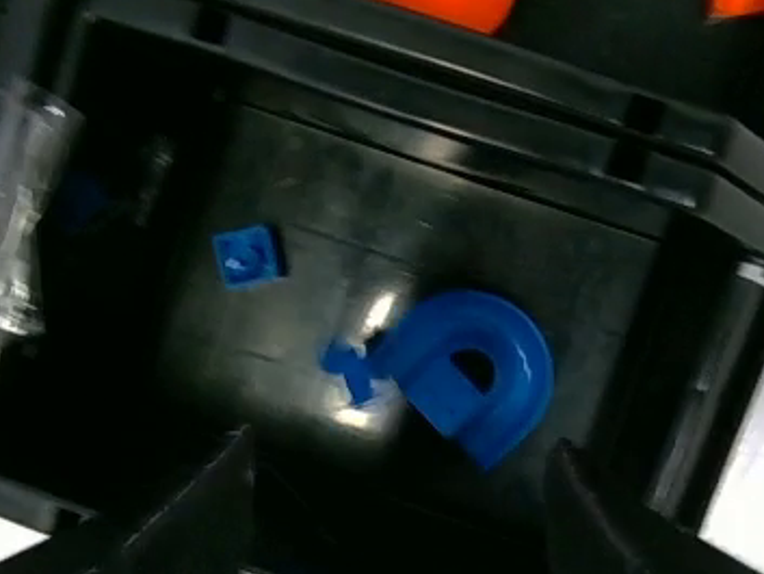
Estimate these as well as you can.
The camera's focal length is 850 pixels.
> Sweeping your eyes left to right across the picture, which one do you see second, the blue lego @ column 492, row 419 or the tiny blue brick @ column 247, row 252?
The blue lego
> Sorting by position in the frame with the lowest in the image listed first, which of the blue lego @ column 492, row 419 or the tiny blue brick @ column 247, row 252 comes first?
The blue lego
> If a robot that mixes up left and right were told to grab the one on the right in this view, which of the tiny blue brick @ column 247, row 252 or the blue lego @ column 492, row 419 would it grab?
The tiny blue brick
> If the robot collected items in top-down order as shown in the photo, which of the tiny blue brick @ column 247, row 252 or the blue lego @ column 492, row 419 would be collected later?
The blue lego
